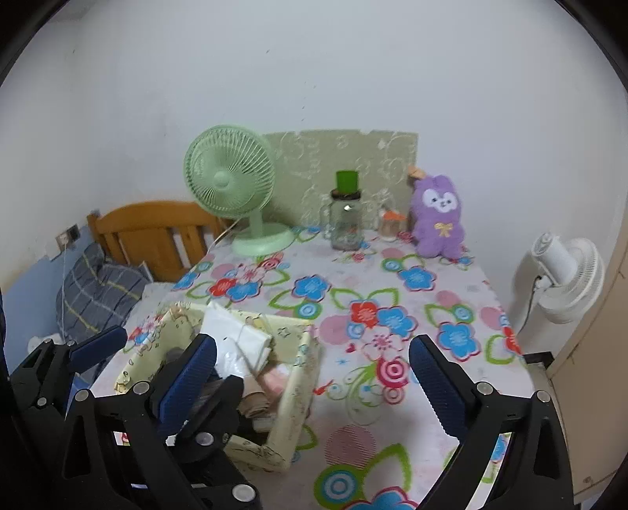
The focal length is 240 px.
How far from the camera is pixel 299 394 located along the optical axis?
208 millimetres

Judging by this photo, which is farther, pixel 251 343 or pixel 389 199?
pixel 389 199

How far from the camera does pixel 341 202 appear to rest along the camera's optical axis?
0.530 metres

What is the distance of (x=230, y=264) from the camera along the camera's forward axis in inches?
22.67

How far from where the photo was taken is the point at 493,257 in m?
0.644

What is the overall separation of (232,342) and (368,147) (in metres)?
0.569

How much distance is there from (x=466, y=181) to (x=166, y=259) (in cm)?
113.7

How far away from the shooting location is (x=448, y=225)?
50.4 cm

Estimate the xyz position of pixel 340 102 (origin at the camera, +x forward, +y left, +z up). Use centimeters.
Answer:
(51.8, -7.3, 43.0)

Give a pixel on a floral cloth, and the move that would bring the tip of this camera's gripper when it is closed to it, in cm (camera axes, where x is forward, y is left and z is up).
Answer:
(393, 283), offset (34.0, -16.2, 0.8)

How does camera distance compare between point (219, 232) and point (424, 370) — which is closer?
point (424, 370)

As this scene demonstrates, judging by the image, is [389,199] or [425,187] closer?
[425,187]

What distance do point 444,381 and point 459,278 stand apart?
47.4 cm

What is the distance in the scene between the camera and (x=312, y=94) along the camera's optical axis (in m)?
0.515

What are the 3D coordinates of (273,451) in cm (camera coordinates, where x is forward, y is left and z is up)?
(14.6, 3.0, -14.1)

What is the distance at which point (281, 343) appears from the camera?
0.284m

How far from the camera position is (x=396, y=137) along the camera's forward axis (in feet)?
1.771

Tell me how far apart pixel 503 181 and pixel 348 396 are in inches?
27.77
